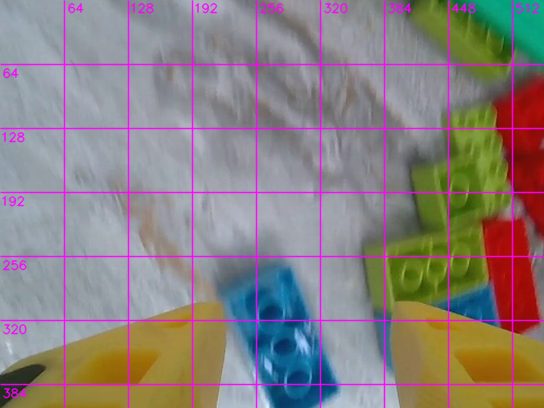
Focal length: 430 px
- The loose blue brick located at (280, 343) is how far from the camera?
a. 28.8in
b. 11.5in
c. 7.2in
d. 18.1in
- c
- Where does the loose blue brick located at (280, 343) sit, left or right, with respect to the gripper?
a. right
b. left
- b
